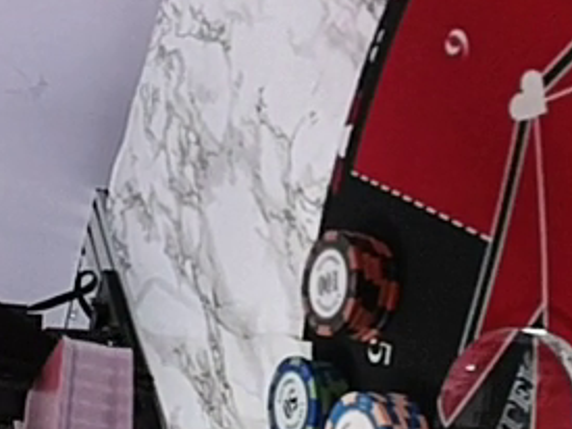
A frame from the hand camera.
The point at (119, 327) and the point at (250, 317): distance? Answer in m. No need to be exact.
0.23 m.
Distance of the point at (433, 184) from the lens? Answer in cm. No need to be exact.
25 cm.
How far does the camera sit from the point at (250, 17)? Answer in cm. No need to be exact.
42 cm.
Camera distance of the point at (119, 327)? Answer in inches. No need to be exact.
22 in.
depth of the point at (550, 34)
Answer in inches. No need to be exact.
8 in.
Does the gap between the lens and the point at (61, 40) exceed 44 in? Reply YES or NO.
NO.
